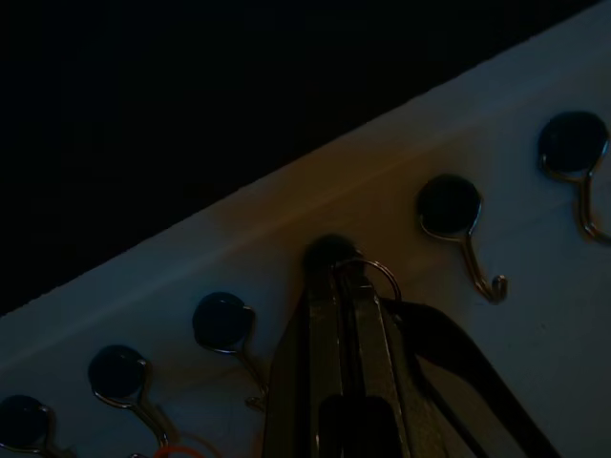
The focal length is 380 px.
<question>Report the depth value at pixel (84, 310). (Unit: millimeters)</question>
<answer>About 130mm.</answer>
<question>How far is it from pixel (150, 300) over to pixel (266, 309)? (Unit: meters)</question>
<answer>About 0.039m apart.</answer>
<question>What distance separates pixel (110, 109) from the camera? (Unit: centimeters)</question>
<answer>Pixel (110, 109) sits about 12.4cm away.</answer>
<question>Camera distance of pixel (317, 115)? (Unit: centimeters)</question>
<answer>It's 12.3cm away.</answer>
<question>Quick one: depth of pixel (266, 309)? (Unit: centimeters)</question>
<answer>Somewhere near 13.2cm.</answer>
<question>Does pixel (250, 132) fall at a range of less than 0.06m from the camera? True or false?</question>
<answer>False.</answer>
